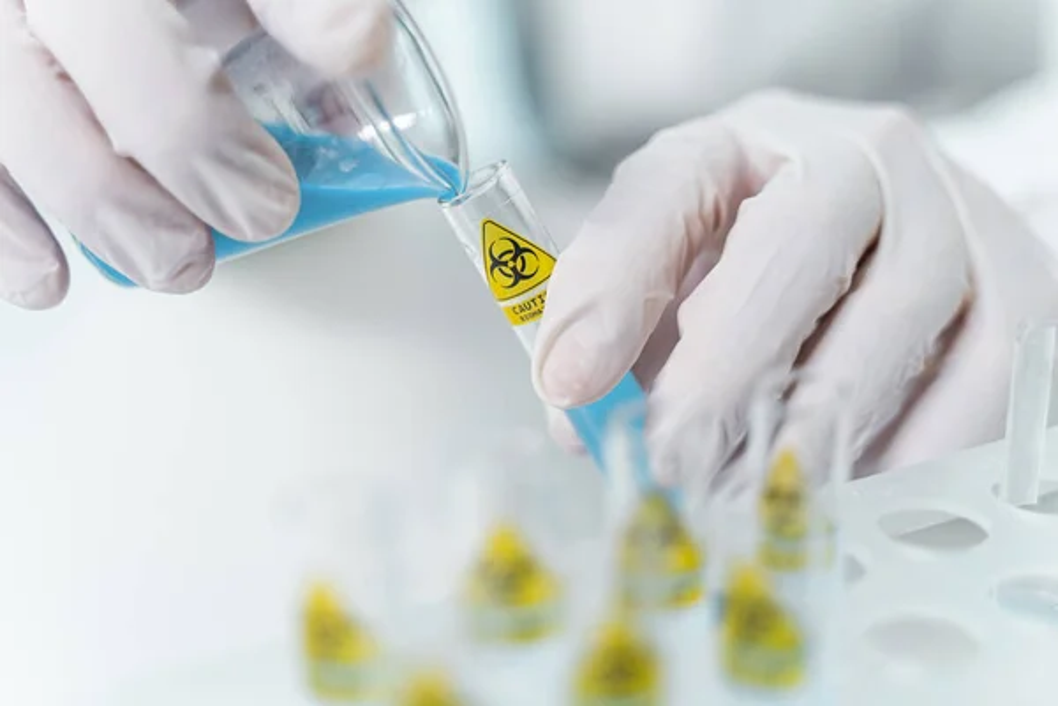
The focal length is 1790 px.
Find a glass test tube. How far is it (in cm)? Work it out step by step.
Location: (522, 276)
Opposite edges: (473, 173), (603, 466)
Apparent size = sqrt((603 - 473)**2 + (466 - 173)**2) = 321 px
Physical size ~ 6.5 cm
Distance from the camera = focal length * physical size / apparent size = 1790 * 6.5 / 321 = 36.2 cm
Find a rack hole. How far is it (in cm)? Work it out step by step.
Location: (933, 530)
Opposite edges: (879, 523), (986, 537)
Apparent size = sqrt((986 - 879)**2 + (537 - 523)**2) = 108 px
Physical size ~ 2.2 cm
Distance from the camera = focal length * physical size / apparent size = 1790 * 2.2 / 108 = 36.5 cm
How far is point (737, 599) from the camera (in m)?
0.29
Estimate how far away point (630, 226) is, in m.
0.42
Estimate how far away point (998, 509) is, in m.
0.36
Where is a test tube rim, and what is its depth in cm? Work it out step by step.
Location: (480, 186)
Opposite edges: (441, 205), (510, 170)
Apparent size = sqrt((510 - 441)**2 + (205 - 170)**2) = 77 px
Physical size ~ 1.6 cm
Distance from the camera = focal length * physical size / apparent size = 1790 * 1.6 / 77 = 37.2 cm
